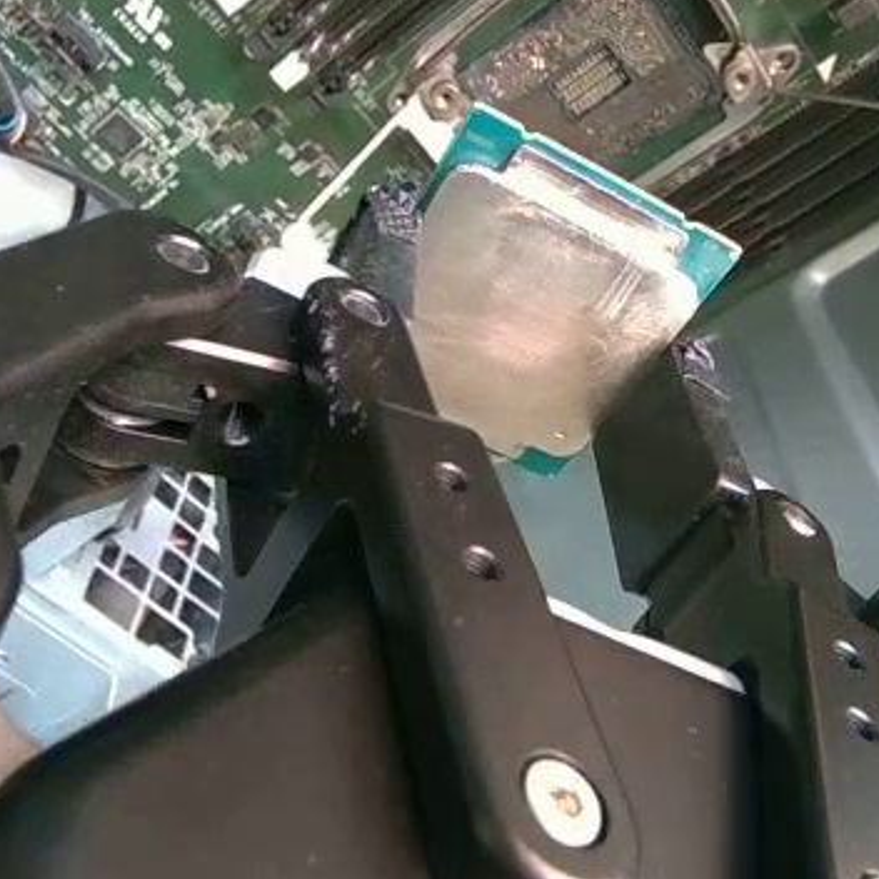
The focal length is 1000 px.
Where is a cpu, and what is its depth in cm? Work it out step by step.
Pixel: (533, 283)
Opposite edges: (420, 237), (641, 362)
Span in the image = √((641 - 420)² + (362 - 237)²) = 254 px
Physical span ≈ 3.9 cm
Distance from the camera = focal length · physical span / span in the image = 1000 · 3.9 / 254 = 15.4 cm
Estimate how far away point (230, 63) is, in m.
0.283
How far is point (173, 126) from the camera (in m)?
0.294
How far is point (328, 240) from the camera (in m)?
0.316
